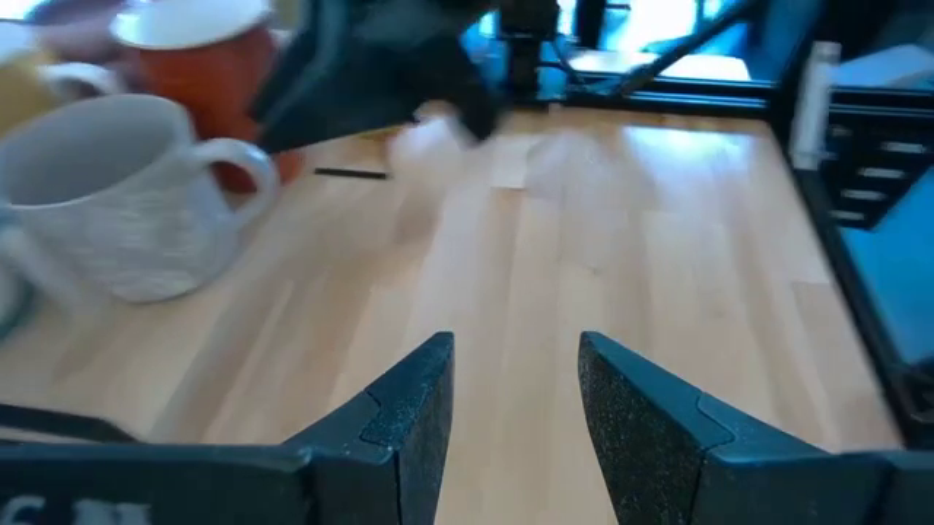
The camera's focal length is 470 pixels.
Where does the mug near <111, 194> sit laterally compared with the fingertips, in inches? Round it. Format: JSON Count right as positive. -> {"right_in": -8}
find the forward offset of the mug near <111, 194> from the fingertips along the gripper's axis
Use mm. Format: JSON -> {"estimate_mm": 153}
